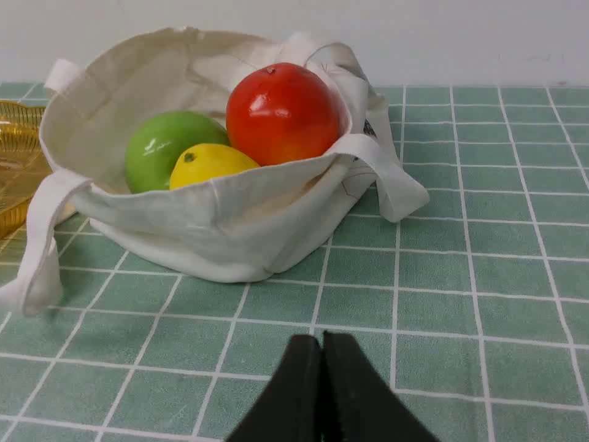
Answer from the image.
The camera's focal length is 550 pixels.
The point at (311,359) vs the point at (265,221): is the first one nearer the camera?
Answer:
Yep
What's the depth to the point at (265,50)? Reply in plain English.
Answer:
Close to 17.5 inches.
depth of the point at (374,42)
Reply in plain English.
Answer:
I'd estimate 23.1 inches.
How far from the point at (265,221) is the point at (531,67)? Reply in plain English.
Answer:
Best guess: 16.0 inches.
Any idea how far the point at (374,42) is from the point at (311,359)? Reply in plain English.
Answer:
Best guess: 21.0 inches.
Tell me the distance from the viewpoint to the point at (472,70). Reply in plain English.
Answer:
Roughly 23.4 inches.
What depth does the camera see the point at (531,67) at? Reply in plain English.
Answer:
The point at (531,67) sits about 23.1 inches away.
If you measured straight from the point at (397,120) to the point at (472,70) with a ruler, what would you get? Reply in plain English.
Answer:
Somewhere around 4.8 inches.
